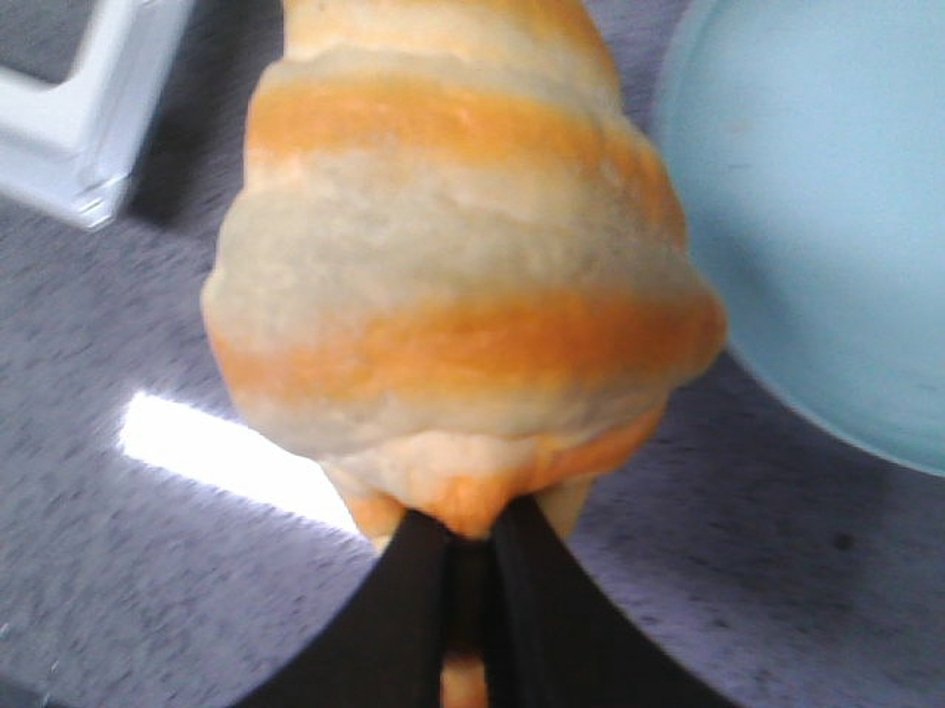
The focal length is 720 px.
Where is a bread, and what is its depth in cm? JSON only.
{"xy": [461, 310], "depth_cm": 9.8}
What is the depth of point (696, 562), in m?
0.26
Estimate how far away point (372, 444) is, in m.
0.10
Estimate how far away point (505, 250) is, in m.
0.10
